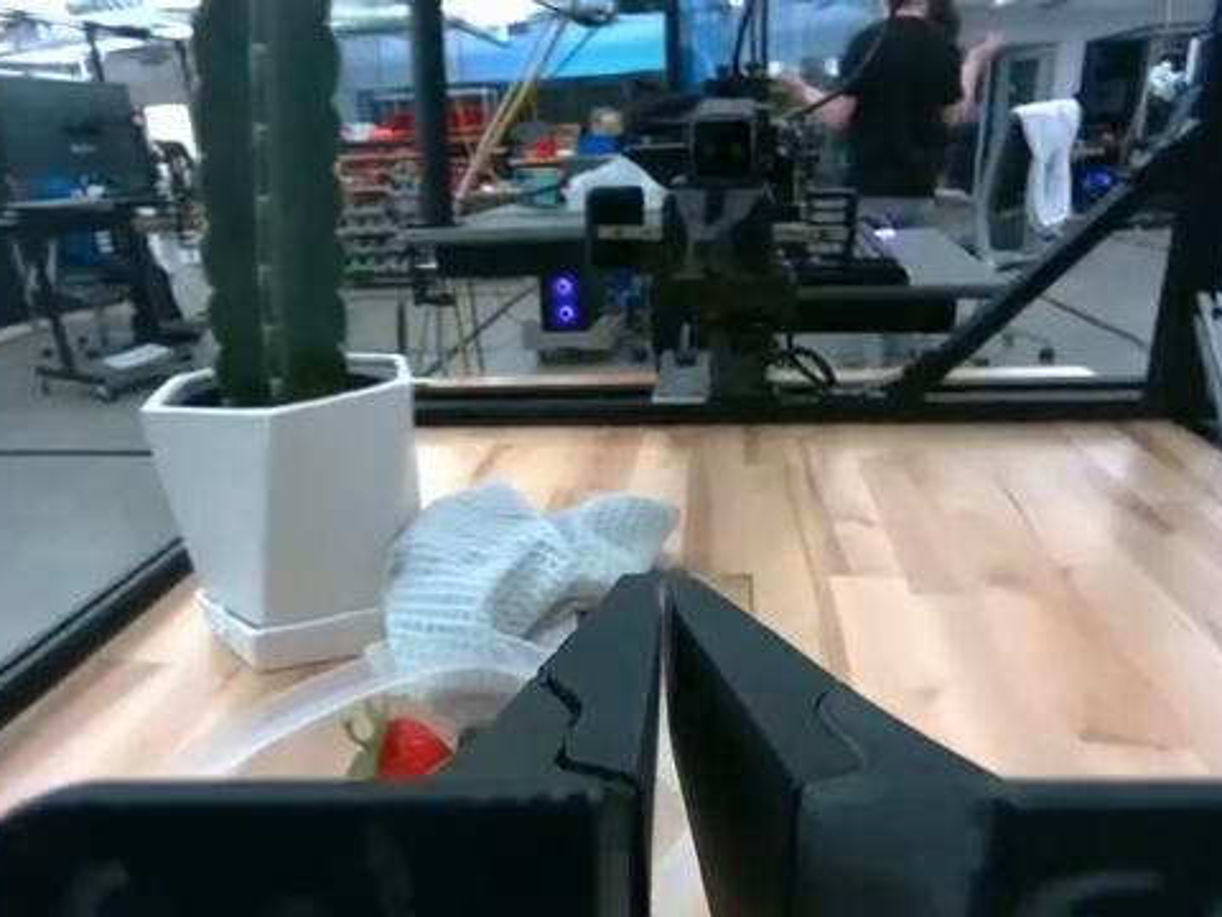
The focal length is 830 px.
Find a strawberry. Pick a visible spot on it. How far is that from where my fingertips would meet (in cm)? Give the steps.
Where the fingertips would meet: pixel (661, 611), depth ≈ 11.0 cm
Strawberry: pixel (406, 750), depth ≈ 31.9 cm
Forward = object depth − fingertip depth = 31.9 − 11.0 = 20.9 cm
Right of the fingertips ≈ -8.0 cm
Down from the fingertips ≈ 9.1 cm
Distance = √(forward² + right² + down²) = √(20.9² + (-8.0)² + 9.1²) = 24.2 cm
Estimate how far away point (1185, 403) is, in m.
0.708
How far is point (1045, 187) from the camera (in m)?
3.601
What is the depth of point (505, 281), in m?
1.171
